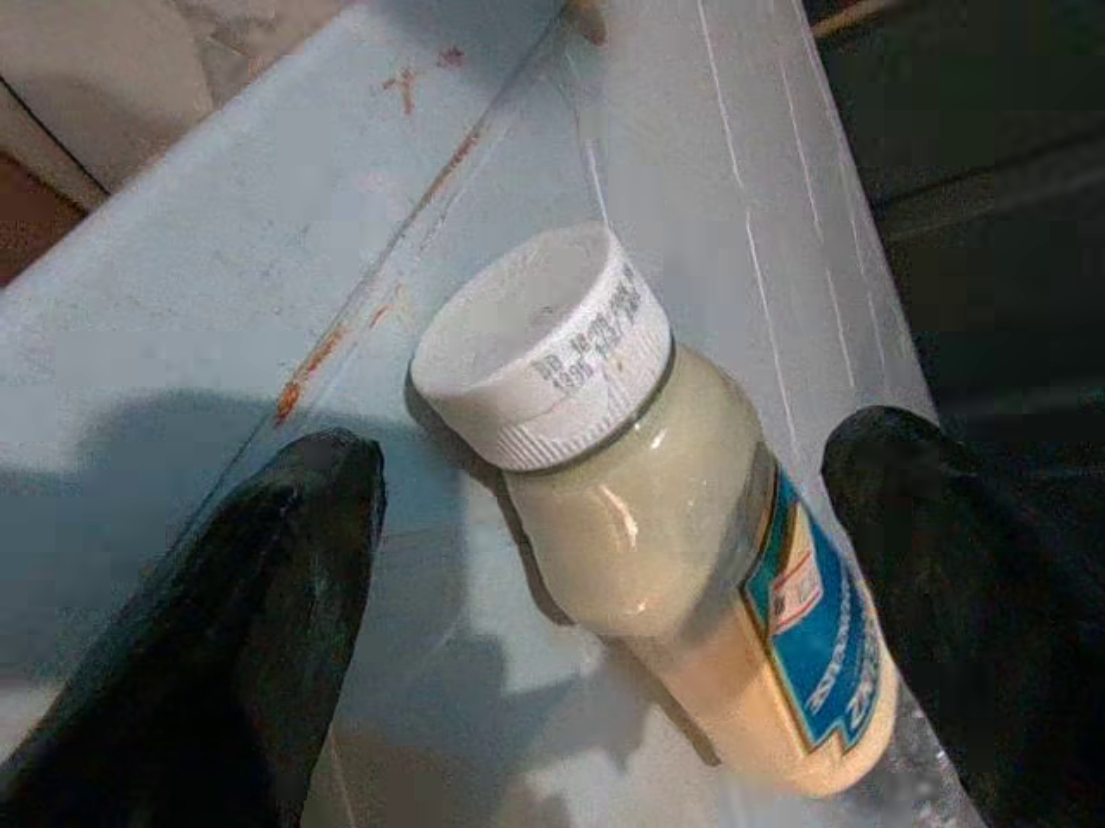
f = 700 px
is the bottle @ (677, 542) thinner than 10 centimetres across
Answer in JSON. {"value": true}
